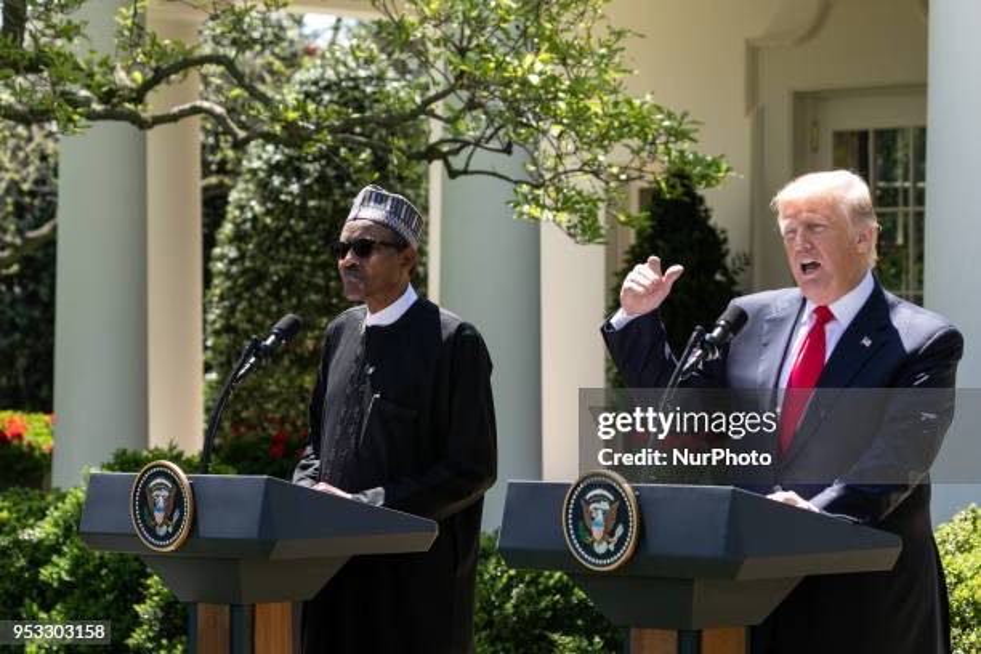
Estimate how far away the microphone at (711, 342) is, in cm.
689.5
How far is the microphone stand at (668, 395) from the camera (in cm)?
685.4
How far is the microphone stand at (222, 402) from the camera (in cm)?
794.6
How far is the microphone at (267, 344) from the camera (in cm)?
818.7
